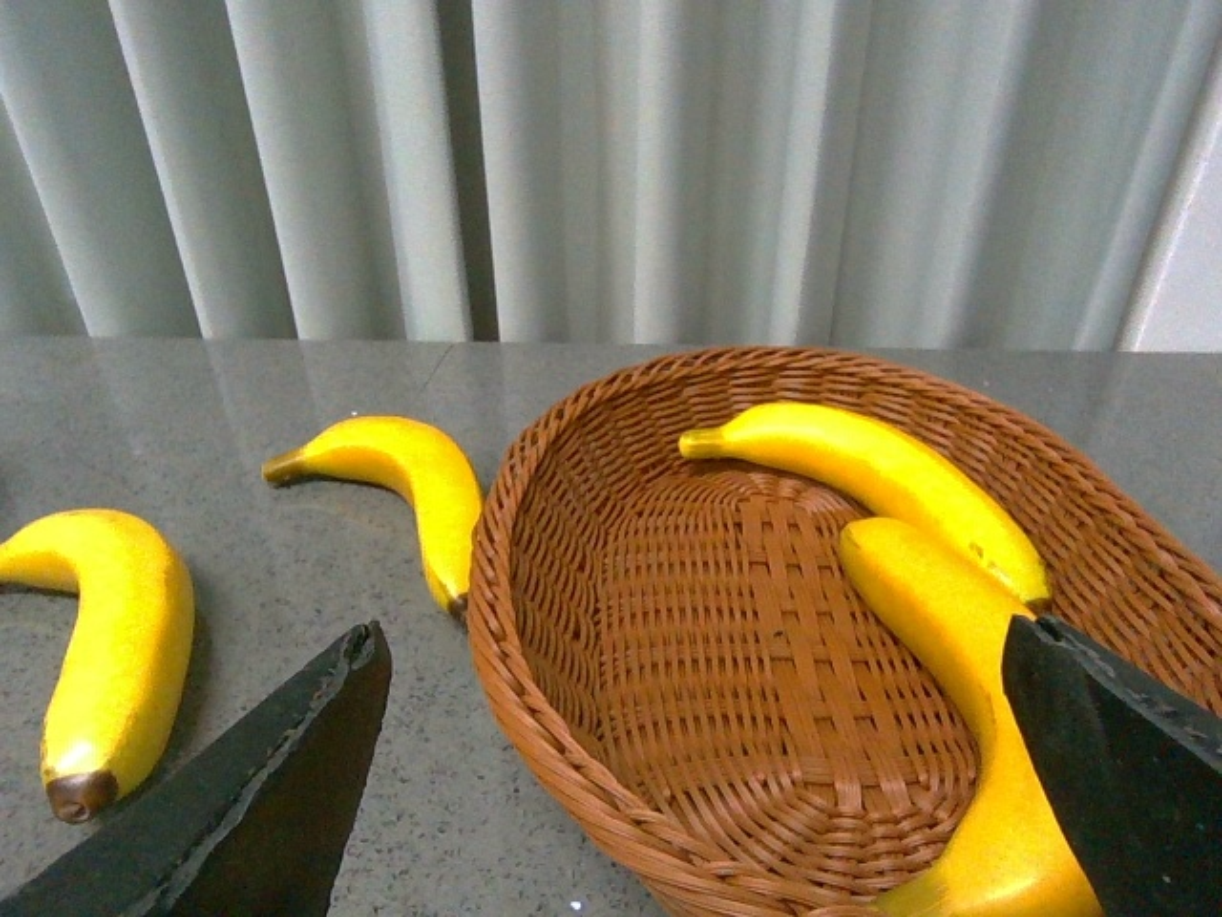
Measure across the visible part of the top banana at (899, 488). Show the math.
Real span ≈ 15.8 cm
Edge pixels: (734, 418), (1031, 545)
Apparent span = √((1031 − 734)² + (545 − 418)²) = 323 px
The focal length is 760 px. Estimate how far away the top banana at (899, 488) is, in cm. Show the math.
Distance = focal length × real span ÷ apparent span = 760 × 15.8 ÷ 323 = 37.2 cm
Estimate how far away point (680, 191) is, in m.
0.597
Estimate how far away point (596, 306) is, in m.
0.663
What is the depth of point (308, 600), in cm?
35.2
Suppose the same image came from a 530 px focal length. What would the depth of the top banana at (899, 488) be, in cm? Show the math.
Distance = focal length × real span ÷ apparent span = 530 × 15.8 ÷ 323 = 25.9 cm
